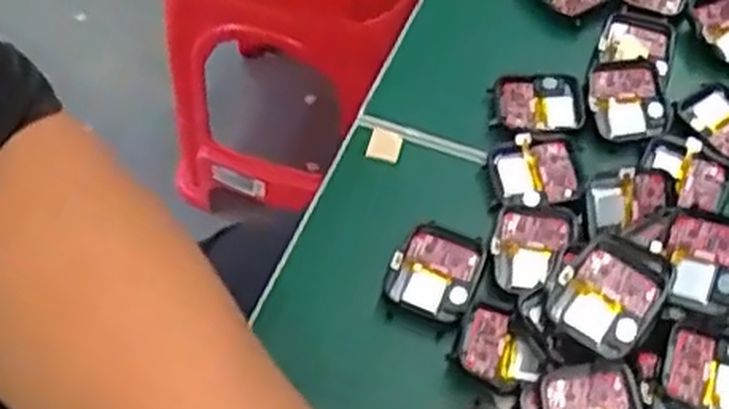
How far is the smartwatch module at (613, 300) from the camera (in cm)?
35.0
